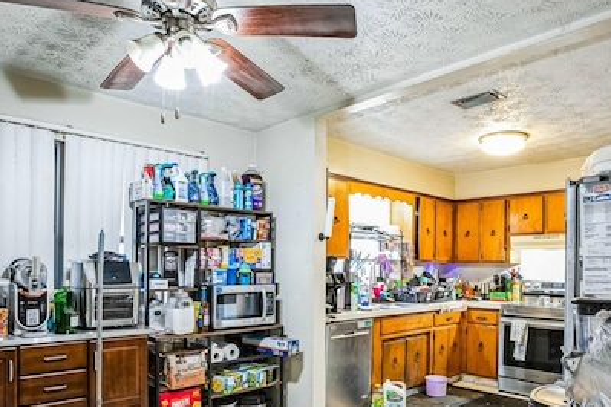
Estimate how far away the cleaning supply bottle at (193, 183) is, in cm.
340.9
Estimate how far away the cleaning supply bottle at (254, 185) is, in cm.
375.6
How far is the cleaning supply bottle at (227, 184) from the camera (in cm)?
360.7
